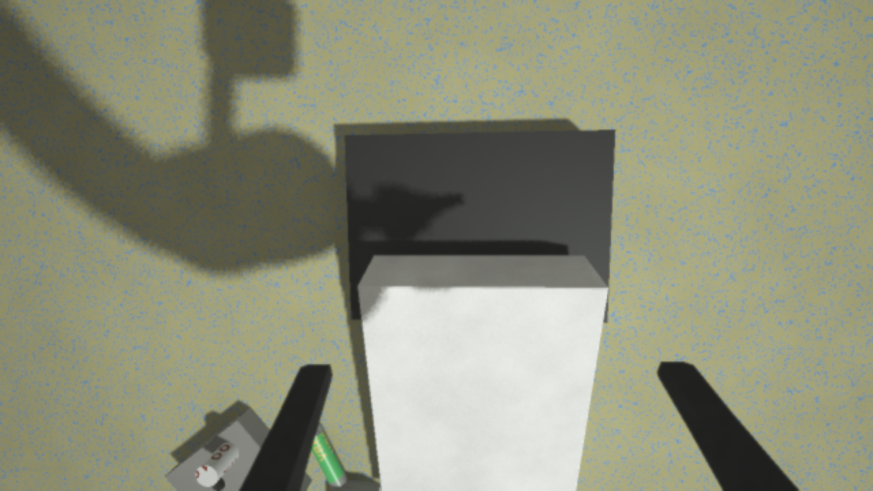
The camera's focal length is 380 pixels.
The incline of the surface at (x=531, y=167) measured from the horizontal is 0 deg.
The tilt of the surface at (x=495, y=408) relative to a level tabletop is 16 deg.
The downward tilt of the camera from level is 83 deg.
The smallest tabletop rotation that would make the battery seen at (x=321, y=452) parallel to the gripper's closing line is 65 deg.
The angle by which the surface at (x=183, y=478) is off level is 0 deg.
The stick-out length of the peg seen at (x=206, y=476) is 2.0 centimeters.
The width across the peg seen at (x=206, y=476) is 1.2 centimeters.
